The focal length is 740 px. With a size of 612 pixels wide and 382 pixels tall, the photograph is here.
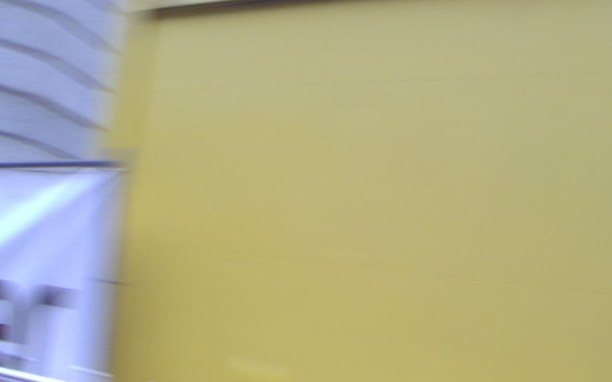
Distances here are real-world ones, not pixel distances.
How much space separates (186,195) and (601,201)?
1694 mm

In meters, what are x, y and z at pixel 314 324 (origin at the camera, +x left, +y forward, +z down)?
(-0.03, 2.75, 0.48)

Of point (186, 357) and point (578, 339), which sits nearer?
point (578, 339)

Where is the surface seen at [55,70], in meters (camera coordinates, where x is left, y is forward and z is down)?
(1.70, 5.19, -0.77)

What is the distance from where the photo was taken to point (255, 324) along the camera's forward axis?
2873mm

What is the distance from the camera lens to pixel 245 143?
3100mm

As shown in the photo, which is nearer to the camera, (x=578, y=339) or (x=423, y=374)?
(x=578, y=339)

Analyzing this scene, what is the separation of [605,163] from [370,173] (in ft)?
2.68

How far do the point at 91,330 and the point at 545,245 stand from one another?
1853mm

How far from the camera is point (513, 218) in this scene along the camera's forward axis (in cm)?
244

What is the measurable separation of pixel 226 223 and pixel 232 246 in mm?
98

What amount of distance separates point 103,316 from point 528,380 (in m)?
1.84

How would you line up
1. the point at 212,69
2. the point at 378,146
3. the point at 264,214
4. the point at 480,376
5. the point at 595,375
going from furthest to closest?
the point at 212,69
the point at 264,214
the point at 378,146
the point at 480,376
the point at 595,375

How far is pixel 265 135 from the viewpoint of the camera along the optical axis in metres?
3.04

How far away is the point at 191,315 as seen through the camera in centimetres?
307

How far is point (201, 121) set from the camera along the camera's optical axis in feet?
10.6

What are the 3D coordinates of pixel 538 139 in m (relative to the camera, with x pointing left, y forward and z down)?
(-0.77, 2.46, -0.16)

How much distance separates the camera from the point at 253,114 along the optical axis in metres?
3.10

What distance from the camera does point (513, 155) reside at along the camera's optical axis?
249 centimetres

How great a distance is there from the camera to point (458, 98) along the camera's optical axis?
2642mm

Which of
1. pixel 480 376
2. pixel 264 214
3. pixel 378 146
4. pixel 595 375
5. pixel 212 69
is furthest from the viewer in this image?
pixel 212 69

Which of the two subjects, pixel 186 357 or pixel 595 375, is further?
pixel 186 357

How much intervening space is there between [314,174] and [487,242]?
0.74 m
